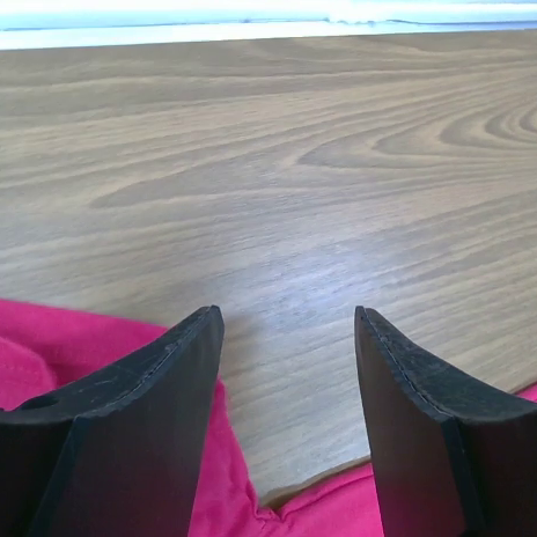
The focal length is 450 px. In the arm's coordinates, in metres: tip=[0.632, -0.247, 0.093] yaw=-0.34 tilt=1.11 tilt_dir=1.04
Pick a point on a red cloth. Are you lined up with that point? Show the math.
Red cloth: pixel (2, 352)
Spot straight below the gripper: (242, 326)
Gap right in the picture ≈ -0.094 m
Gap up in the picture ≈ -0.012 m
Picture right, in the arm's axes = (cos(yaw), sin(yaw)) = (cos(-0.34), sin(-0.34)) = (0.943, -0.333)
Picture up, in the arm's axes = (-sin(yaw), cos(yaw)) = (0.333, 0.943)
Move = gap right × picture right + gap up × picture up = -0.094 × (0.943, -0.333) + (-0.012) × (0.333, 0.943) = (-0.093, 0.020) m
Goal = tip + move = (0.632, -0.247) + (-0.093, 0.020) = (0.539, -0.227) m
Distance to move = √((-0.093)² + 0.020²) = 0.095 m
Lined up (within 0.02 m)? 0.095 ≥ 0.02, so no
